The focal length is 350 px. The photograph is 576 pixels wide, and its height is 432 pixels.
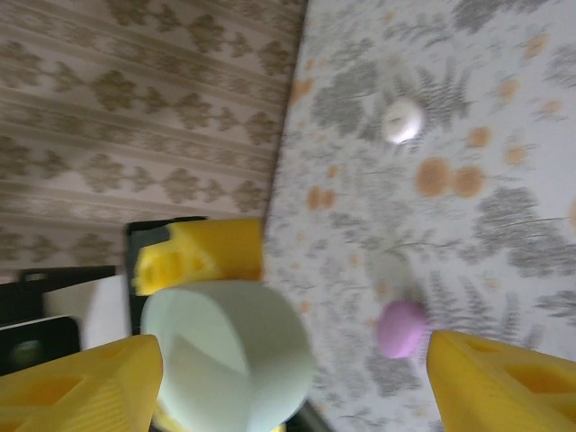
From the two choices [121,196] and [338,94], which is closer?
[338,94]

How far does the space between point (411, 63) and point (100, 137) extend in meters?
0.506

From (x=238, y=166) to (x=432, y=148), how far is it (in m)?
0.440

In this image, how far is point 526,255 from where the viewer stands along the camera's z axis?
26.3cm

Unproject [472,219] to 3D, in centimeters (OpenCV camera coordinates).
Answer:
(15.9, 0.3, 30.6)

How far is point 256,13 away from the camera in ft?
2.211

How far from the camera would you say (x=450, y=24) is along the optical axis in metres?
0.351

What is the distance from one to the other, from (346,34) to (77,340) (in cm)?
51.4

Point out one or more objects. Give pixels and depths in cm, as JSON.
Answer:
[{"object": "lilac oval case", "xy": [400, 328], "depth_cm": 32.9}, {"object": "charging case", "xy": [225, 361], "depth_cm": 8.1}]

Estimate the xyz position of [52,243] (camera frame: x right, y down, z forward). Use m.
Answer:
(-0.404, 0.047, 0.590)

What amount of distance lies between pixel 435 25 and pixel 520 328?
0.305 meters

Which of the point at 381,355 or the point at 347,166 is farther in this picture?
the point at 347,166

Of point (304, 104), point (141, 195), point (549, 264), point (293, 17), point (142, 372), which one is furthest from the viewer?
point (293, 17)

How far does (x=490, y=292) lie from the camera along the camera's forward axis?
0.284m

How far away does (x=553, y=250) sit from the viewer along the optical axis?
24.7 centimetres

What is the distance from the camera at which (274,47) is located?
27.62 inches

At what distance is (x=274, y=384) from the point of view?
0.261 ft

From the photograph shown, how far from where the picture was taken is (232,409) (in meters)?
0.080
